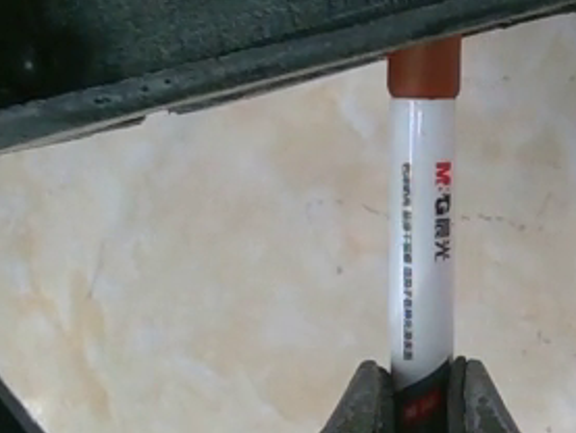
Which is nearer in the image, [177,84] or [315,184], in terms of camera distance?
[177,84]

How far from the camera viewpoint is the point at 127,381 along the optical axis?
30.7 centimetres

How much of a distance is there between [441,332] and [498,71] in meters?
0.12

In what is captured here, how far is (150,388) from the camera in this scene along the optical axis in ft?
0.99

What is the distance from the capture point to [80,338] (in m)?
0.32

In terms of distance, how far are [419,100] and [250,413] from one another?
166 mm

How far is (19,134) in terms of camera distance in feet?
0.36

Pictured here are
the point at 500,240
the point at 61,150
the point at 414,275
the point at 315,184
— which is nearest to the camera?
the point at 414,275

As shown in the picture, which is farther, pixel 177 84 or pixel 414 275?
pixel 414 275

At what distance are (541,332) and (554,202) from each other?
0.03 metres

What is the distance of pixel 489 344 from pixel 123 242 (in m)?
0.14

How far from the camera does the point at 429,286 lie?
0.14 m

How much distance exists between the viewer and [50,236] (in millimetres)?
333

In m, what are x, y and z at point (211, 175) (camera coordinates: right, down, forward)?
(-0.022, -0.012, 0.291)

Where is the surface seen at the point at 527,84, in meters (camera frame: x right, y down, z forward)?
(0.062, -0.034, 0.229)

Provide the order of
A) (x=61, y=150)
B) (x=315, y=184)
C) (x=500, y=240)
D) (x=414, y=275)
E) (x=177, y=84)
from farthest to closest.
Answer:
(x=61, y=150)
(x=315, y=184)
(x=500, y=240)
(x=414, y=275)
(x=177, y=84)

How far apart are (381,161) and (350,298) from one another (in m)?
0.04

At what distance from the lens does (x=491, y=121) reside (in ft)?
0.77

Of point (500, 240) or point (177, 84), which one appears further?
point (500, 240)

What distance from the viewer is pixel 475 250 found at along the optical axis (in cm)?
23.5

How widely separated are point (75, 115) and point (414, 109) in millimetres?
48

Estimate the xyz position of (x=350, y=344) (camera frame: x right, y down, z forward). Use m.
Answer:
(0.018, 0.037, 0.257)

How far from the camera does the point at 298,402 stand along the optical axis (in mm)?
266
